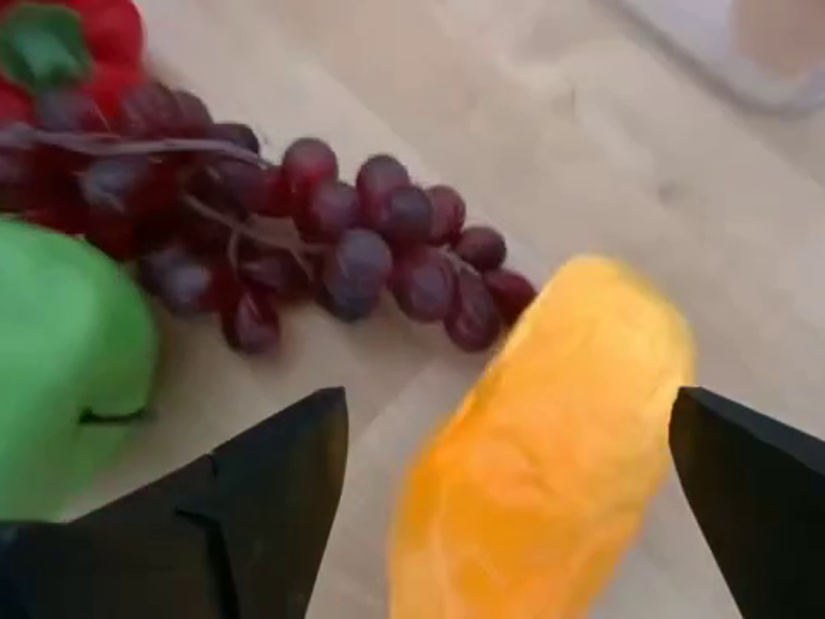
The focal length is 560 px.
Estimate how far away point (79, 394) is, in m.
0.12
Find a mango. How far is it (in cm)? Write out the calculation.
Position in the image: (545, 437)
Endpoints: (457, 406), (637, 530)
Span in pixels = sqrt((637 - 457)**2 + (530 - 406)**2) = 219 px
Real span ~ 4.8 cm
Depth = focal length * real span / span in pixels = 560 * 4.8 / 219 = 12.3 cm
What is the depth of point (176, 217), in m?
0.15
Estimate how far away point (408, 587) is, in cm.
12.1
